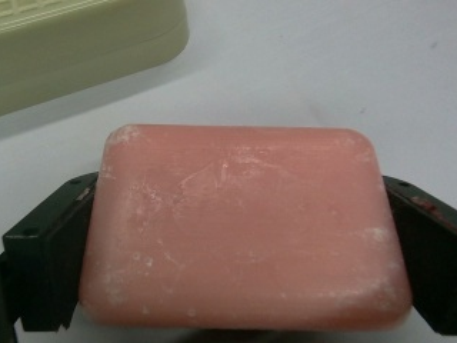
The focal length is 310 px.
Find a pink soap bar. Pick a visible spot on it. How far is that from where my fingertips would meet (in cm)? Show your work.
Where the fingertips would meet: pixel (229, 192), depth ≈ 11.4 cm
Pink soap bar: pixel (243, 239), depth ≈ 6.9 cm
Ahead = object depth - fingertip depth = 6.9 - 11.4 = -4.5 cm
Right of the fingertips ≈ -0.1 cm
Down from the fingertips ≈ 0.8 cm
Total distance = √(ahead² + right² + down²) = √((-4.5)² + (-0.1)² + 0.8²) = 4.6 cm
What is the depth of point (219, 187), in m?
0.075
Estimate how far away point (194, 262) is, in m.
0.067
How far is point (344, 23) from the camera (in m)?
0.147
